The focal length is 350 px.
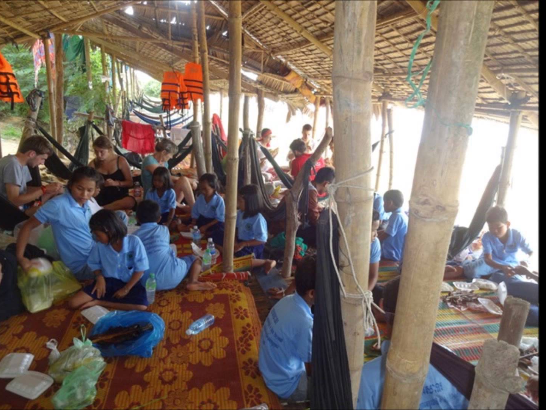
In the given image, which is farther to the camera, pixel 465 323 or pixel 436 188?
pixel 465 323

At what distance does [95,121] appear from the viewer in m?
9.99

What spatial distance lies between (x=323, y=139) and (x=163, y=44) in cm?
650

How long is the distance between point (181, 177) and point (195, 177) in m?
1.77

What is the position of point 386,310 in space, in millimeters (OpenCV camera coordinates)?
(616, 573, 1894)

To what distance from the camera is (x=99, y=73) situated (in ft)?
38.5

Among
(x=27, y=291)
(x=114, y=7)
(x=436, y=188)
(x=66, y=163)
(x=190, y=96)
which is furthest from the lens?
(x=66, y=163)

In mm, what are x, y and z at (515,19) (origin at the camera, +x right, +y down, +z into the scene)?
(1560, -1197, 2260)

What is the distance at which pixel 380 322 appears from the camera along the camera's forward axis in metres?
2.55

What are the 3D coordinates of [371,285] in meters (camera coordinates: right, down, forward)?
(0.75, 0.61, 2.64)

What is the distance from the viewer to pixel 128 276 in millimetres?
2612

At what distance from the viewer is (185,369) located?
1996mm

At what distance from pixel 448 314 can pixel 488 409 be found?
77.2 inches

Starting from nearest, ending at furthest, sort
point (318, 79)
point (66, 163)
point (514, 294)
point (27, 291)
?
1. point (27, 291)
2. point (514, 294)
3. point (318, 79)
4. point (66, 163)

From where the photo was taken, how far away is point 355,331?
3.92ft

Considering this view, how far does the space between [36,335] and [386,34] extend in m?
4.01

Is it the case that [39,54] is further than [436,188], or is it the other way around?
[39,54]

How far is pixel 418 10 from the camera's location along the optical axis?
2757mm

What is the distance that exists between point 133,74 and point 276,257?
13.3m

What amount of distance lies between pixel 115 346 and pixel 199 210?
7.03 ft

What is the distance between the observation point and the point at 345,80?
3.31 ft

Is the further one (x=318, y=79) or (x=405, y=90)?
(x=318, y=79)

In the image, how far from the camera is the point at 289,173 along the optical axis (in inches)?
267
